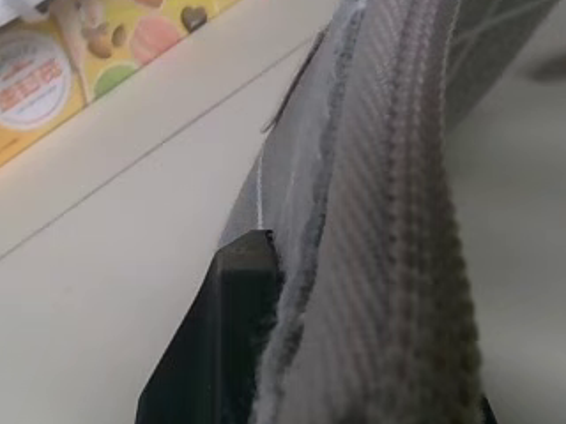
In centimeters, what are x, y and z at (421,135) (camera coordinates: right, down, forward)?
(1.2, -0.7, 6.2)

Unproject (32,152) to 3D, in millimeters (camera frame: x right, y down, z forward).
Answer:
(-118, -28, 320)

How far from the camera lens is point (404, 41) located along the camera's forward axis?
0.217 ft

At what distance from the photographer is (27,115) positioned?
1.057 feet

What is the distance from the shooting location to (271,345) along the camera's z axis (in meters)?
0.065

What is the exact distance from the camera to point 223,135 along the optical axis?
263 mm

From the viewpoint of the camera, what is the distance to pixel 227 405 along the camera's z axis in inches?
2.48

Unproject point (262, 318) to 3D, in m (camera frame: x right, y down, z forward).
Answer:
(-0.002, 0.010, 0.069)

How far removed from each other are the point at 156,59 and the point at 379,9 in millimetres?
302

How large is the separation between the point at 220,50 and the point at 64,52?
2.92 inches

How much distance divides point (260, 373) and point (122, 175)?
0.215 meters

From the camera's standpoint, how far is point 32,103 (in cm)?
32.2

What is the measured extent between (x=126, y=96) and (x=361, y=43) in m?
0.280

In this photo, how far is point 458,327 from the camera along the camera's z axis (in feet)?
0.206

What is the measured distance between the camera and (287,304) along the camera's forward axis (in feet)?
0.220

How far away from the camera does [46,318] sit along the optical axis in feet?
0.680

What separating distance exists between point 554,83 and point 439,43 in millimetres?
148
